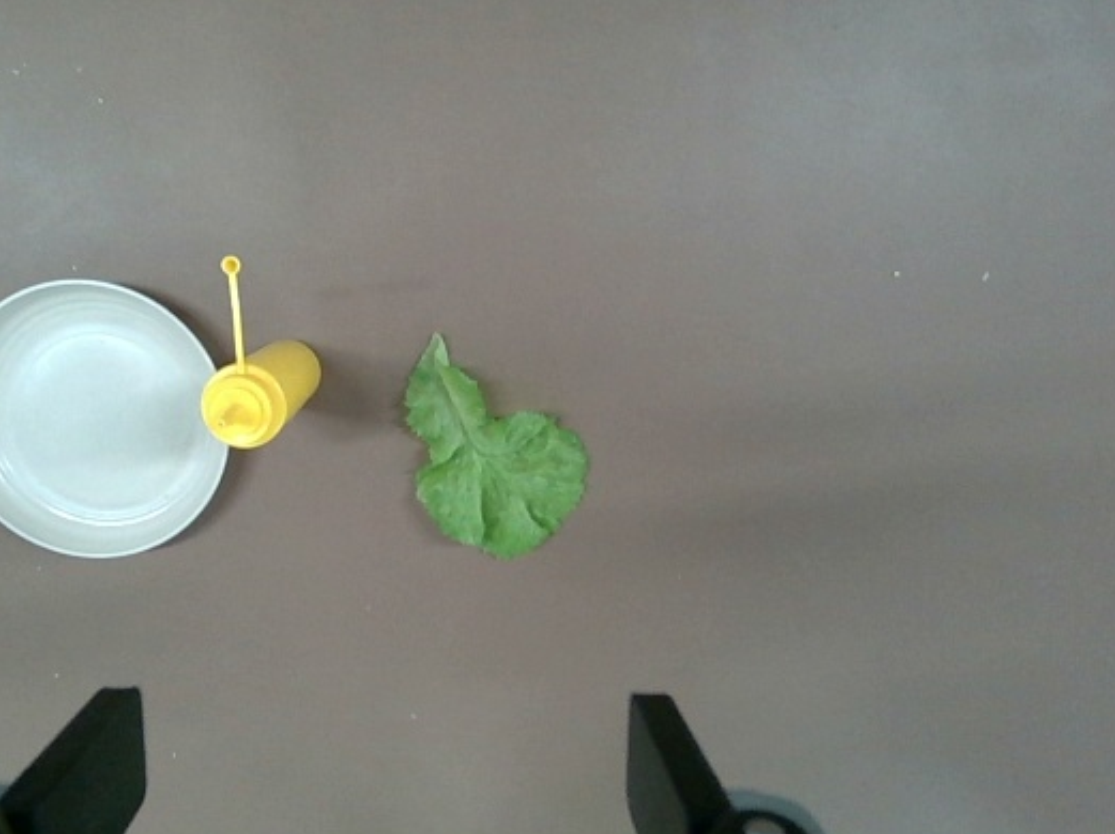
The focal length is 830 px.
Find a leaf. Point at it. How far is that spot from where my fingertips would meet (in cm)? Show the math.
Where the fingertips would meet: at (393, 713), depth ≈ 16.4 cm
Leaf: at (501, 482), depth ≈ 60.1 cm
Forward = object depth - fingertip depth = 60.1 - 16.4 = 43.7 cm
Right of the fingertips ≈ 5.0 cm
Down from the fingertips ≈ -0.9 cm
Distance = √(forward² + right² + down²) = √(43.7² + 5.0² + (-0.9)²) = 44.0 cm
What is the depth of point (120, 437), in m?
0.595
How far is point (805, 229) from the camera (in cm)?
57.4
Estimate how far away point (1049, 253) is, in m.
0.577
